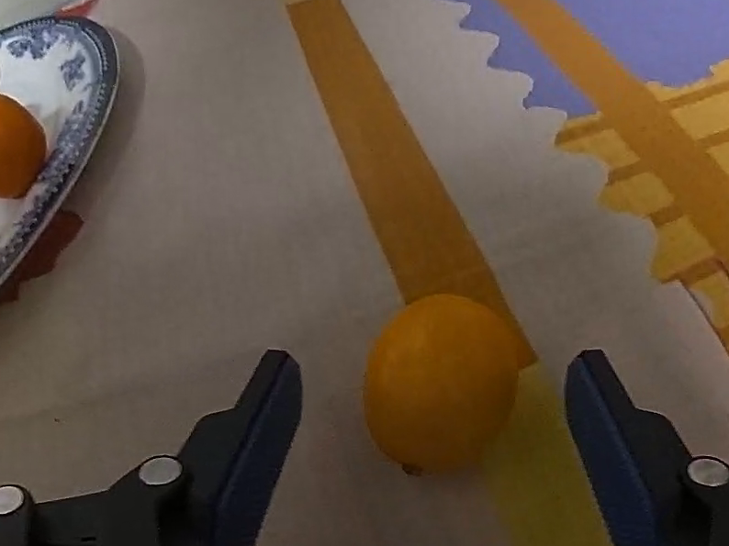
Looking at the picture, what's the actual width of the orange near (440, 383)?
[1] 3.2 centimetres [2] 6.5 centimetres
[1] 3.2 centimetres
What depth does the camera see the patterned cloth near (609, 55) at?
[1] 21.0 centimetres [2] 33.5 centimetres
[1] 21.0 centimetres
